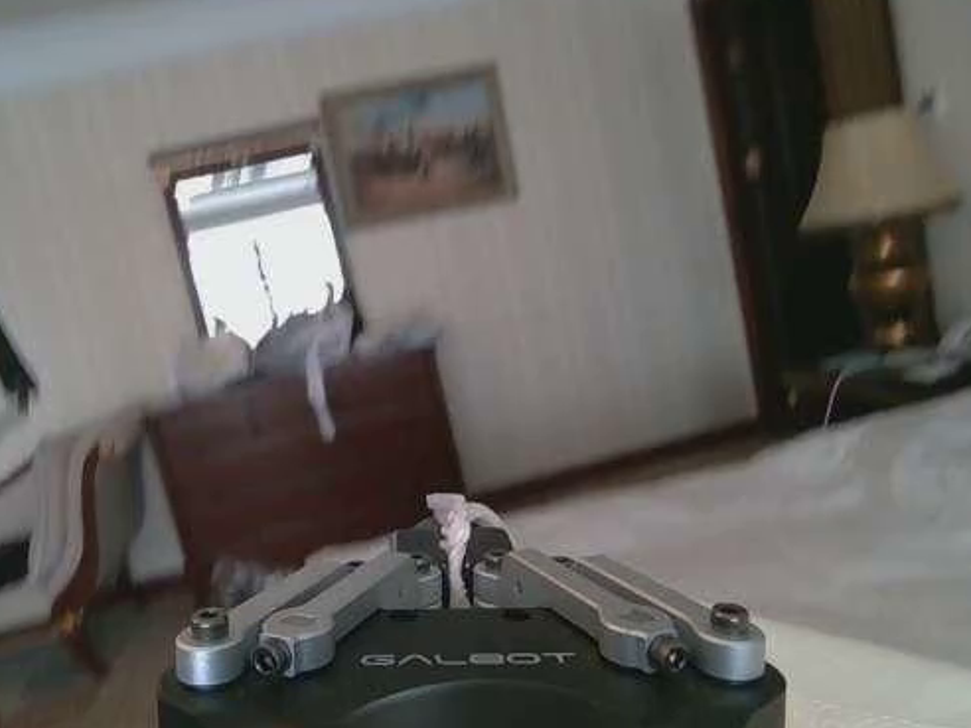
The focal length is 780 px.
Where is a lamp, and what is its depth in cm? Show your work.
Position in the image: (883, 196)
Endpoints: (862, 322), (895, 110)
Size in pixels = sqrt((895 - 862)**2 + (322 - 110)**2) = 215 px
True size ~ 67.8 cm
Depth = focal length * true size / size in pixels = 780 * 67.8 / 215 = 246.0 cm
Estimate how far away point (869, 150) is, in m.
2.307
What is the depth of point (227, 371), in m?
3.156
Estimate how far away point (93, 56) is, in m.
3.327
